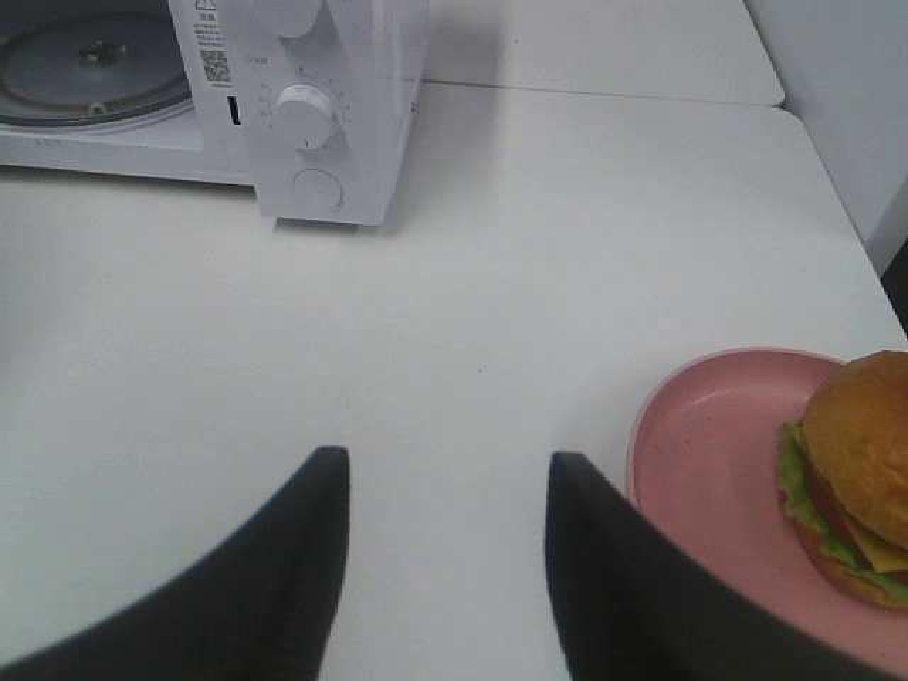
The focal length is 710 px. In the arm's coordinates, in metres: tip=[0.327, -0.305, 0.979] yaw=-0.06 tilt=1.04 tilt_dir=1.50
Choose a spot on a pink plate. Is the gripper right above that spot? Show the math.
Pink plate: at (710, 454)
Where the gripper would land: below the picture
Offset right in the picture: about 0.148 m
Offset up in the picture: about 0.141 m
Picture right, in the arm's axes = (cos(yaw), sin(yaw)) = (cos(-0.06), sin(-0.06)) = (0.998, -0.060)
Picture up, in the arm's axes = (-sin(yaw), cos(yaw)) = (0.060, 0.998)
Move = offset right * picture right + offset up * picture up = 0.148 * (0.998, -0.060) + 0.141 * (0.060, 0.998) = (0.156, 0.132) m
Target = tip + move = (0.327, -0.305) + (0.156, 0.132) = (0.483, -0.173) m
Length of the move = sqrt(0.156^2 + 0.132^2) = 0.204 m
Lined up (within 0.02 m)? 0.204 >= 0.02, so no
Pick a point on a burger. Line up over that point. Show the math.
Burger: at (859, 475)
Where the gripper would land: below the picture
Offset right in the picture: about 0.173 m
Offset up in the picture: about 0.092 m
Picture right, in the arm's axes = (cos(yaw), sin(yaw)) = (cos(-0.06), sin(-0.06)) = (0.998, -0.060)
Picture up, in the arm's axes = (-sin(yaw), cos(yaw)) = (0.060, 0.998)
Move = offset right * picture right + offset up * picture up = 0.173 * (0.998, -0.060) + 0.092 * (0.060, 0.998) = (0.178, 0.081) m
Target = tip + move = (0.327, -0.305) + (0.178, 0.081) = (0.505, -0.224) m
Length of the move = sqrt(0.178^2 + 0.081^2) = 0.196 m
Lined up before the move (within 0.02 m)? 0.196 >= 0.02, so no
